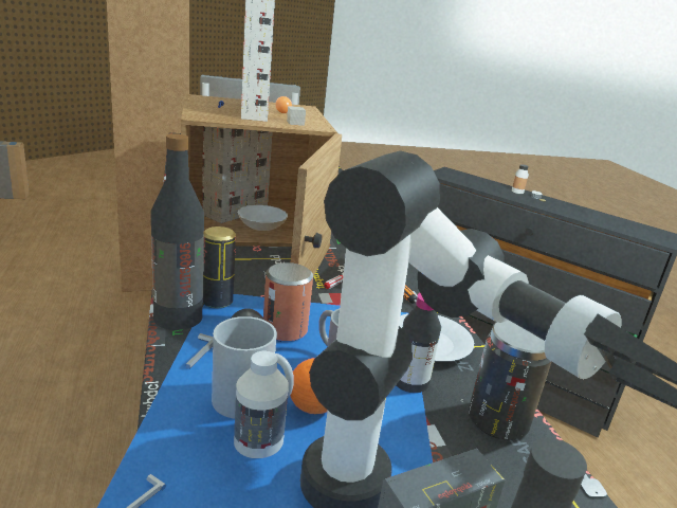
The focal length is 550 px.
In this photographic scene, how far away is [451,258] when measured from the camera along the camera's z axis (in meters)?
0.56

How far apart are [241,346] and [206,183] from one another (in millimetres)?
612

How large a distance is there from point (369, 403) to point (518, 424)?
296mm

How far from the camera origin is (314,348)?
0.89 m

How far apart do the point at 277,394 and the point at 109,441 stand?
1186 mm

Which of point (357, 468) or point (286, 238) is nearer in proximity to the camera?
point (357, 468)

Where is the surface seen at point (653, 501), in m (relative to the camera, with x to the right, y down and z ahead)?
(0.937, 0.737, 1.584)

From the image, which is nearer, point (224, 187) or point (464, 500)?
point (464, 500)

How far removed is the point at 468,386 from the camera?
2.759 ft

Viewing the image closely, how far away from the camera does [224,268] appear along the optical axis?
0.94 m

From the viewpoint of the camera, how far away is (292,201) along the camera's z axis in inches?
58.62

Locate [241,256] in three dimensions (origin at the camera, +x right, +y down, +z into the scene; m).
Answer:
(-0.200, 0.005, 1.171)

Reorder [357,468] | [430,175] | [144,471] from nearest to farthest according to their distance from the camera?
[430,175] → [357,468] → [144,471]

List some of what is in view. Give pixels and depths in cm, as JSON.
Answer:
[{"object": "bottle", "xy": [423, 346], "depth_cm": 78.0}, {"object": "block", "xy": [296, 115], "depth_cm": 116.4}, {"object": "can", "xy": [218, 267], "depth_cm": 93.6}, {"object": "bowl", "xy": [262, 216], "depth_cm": 133.8}]

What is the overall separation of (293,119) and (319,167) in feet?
0.76

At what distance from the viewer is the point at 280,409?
0.66m

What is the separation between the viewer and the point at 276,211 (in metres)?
1.34

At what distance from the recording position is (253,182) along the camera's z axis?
1334 mm
